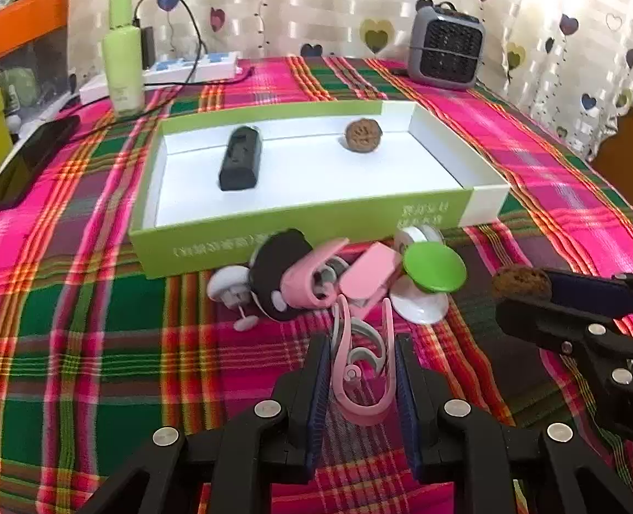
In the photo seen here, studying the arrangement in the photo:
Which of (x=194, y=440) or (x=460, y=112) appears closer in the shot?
(x=194, y=440)

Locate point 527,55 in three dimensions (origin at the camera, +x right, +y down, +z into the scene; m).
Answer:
(0.476, -0.481, 0.571)

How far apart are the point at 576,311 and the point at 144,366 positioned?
191 mm

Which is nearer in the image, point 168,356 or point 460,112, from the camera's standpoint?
point 168,356

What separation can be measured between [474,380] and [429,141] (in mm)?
224

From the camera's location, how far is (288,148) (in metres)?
0.278

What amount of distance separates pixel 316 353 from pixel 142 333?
104 millimetres

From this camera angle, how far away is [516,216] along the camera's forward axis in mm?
234

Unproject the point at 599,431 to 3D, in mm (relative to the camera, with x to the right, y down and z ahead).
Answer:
(147, 96, 115)

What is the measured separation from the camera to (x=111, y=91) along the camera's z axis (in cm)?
31.4

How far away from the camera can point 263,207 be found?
0.225 metres

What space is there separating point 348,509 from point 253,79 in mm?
484

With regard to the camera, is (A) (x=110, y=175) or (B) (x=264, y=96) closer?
(A) (x=110, y=175)

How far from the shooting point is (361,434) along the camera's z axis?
0.128 metres

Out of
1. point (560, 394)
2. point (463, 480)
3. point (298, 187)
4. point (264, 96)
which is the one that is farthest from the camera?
point (264, 96)

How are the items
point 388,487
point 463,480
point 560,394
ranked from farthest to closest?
point 560,394
point 388,487
point 463,480

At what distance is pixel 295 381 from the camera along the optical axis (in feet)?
0.306

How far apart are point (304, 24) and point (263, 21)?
2.92 inches

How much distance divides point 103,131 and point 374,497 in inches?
16.23

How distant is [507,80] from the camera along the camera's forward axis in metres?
0.575

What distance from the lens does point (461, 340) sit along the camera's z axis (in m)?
0.160

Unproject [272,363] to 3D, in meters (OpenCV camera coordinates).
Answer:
(-0.021, 0.049, 0.150)

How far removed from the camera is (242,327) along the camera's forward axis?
0.514ft
